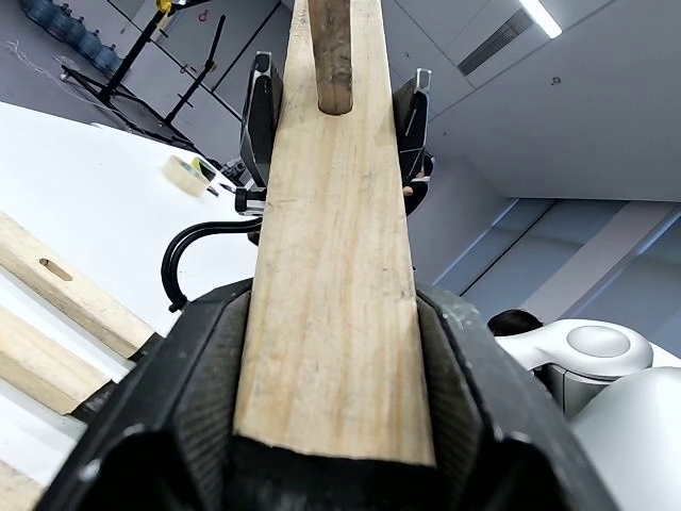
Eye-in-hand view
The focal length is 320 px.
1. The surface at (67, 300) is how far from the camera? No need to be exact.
30 cm
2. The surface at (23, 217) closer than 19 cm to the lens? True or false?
false
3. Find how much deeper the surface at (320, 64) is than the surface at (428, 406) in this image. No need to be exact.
4 cm
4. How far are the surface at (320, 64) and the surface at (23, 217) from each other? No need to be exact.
43 cm
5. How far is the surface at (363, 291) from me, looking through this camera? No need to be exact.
8 cm
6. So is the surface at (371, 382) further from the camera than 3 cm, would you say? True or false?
true
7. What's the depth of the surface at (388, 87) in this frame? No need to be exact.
13 cm
